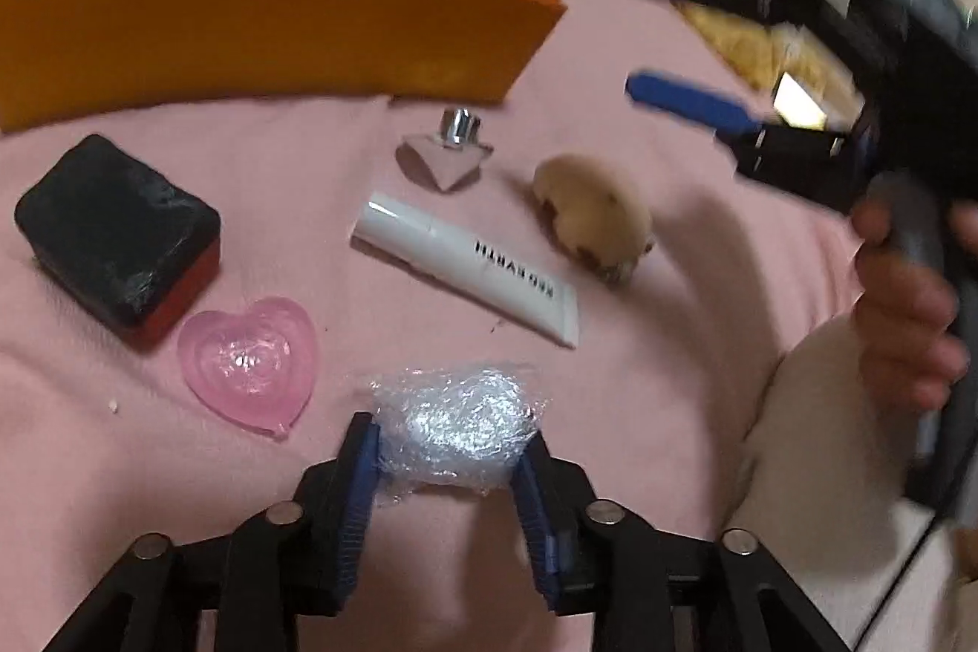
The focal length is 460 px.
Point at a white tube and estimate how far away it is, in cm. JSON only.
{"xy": [466, 265], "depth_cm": 14.8}
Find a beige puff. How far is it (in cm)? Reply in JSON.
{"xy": [592, 213], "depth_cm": 17.4}
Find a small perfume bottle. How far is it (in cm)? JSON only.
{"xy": [448, 154], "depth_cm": 16.4}
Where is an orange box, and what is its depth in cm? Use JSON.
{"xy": [266, 27], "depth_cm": 13.0}
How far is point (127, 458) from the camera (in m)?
0.093
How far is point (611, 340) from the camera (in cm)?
17.6
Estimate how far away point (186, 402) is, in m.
0.105
